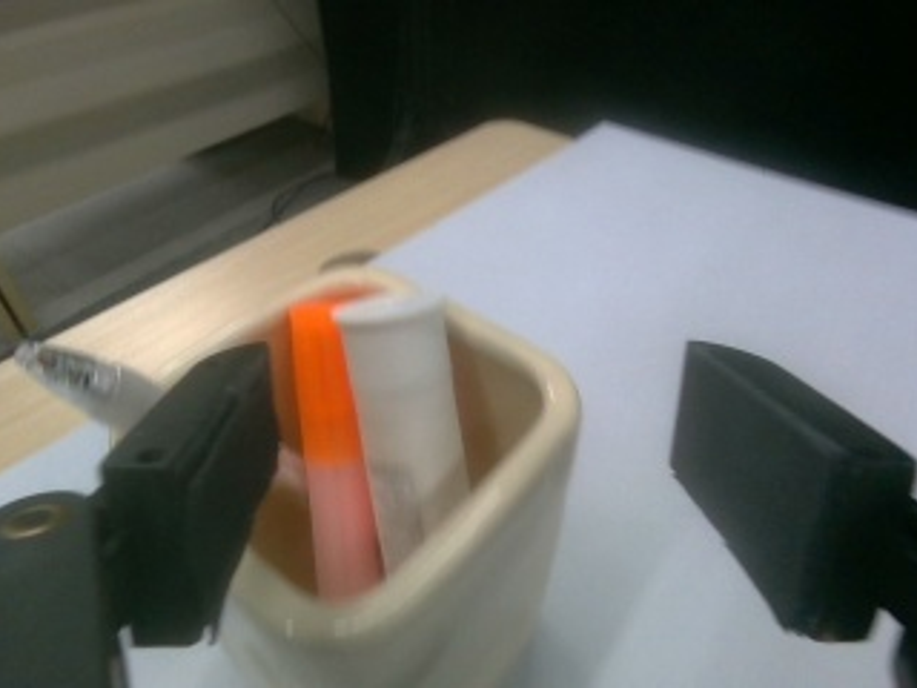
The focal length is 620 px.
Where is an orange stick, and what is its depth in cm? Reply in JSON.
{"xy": [328, 431], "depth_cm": 14.8}
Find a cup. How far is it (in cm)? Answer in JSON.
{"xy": [522, 457], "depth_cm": 11.7}
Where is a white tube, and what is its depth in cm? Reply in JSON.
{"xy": [402, 417], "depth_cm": 13.8}
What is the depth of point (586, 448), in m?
0.254
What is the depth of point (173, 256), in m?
1.549
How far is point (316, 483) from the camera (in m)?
0.148
